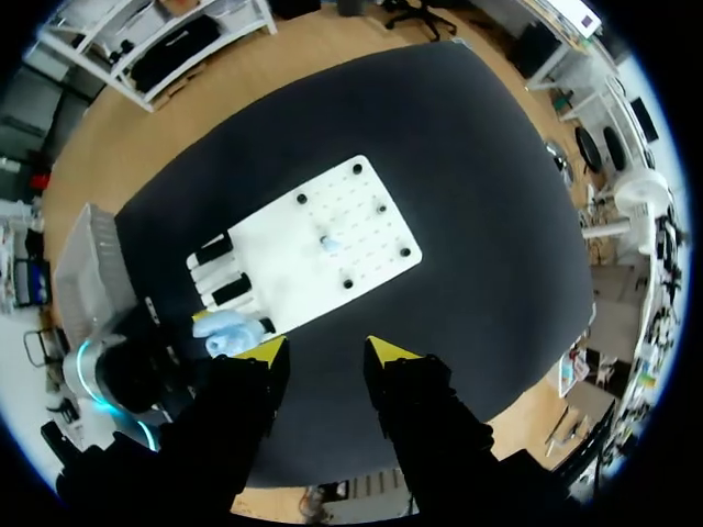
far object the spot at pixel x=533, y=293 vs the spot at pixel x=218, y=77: the spot at pixel x=218, y=77
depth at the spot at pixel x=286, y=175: 29.9 cm
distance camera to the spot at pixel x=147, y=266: 31.2 cm
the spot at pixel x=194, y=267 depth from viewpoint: 30.0 cm
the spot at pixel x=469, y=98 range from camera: 28.5 cm
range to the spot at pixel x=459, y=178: 28.3 cm
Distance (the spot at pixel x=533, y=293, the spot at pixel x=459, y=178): 22.2 cm
